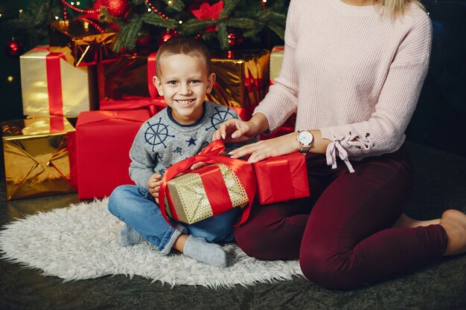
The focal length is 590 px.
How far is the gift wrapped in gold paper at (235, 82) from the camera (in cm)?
243.0
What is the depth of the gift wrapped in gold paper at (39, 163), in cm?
236.5
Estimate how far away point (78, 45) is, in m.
2.42
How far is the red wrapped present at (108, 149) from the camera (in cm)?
233.8
